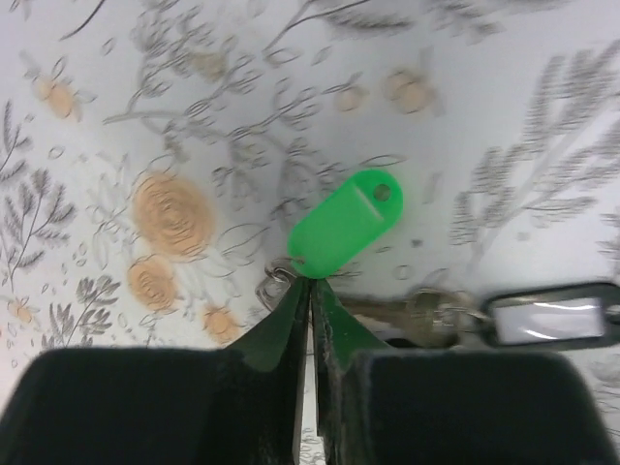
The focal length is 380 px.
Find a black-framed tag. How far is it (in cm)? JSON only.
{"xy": [573, 317], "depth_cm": 12.7}
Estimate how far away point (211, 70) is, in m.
0.132
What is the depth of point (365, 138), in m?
0.125
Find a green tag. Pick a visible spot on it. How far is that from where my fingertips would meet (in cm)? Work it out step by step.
Where the fingertips would meet: at (311, 284), depth ≈ 14.9 cm
Green tag: at (350, 220), depth ≈ 13.1 cm
Ahead = object depth - fingertip depth = 13.1 - 14.9 = -1.8 cm
Right of the fingertips ≈ 1.3 cm
Down from the fingertips ≈ -2.4 cm
Distance = √(ahead² + right² + down²) = √((-1.8)² + 1.3² + (-2.4)²) = 3.3 cm
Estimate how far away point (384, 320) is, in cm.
14.9
